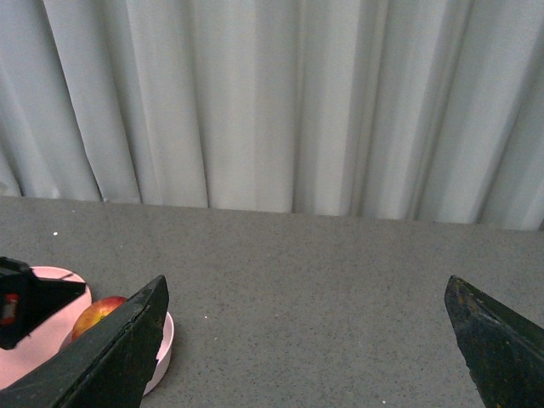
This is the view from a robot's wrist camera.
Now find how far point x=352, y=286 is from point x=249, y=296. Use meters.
Roughly 0.155 m.
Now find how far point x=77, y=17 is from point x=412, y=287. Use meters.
Roughly 0.661 m.
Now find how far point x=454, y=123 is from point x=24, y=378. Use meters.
Roughly 0.699 m.
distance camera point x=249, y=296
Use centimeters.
Roughly 49.4 cm.
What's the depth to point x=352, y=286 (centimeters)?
Roughly 51.1 cm.
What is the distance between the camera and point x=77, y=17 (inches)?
Roughly 20.4 in.
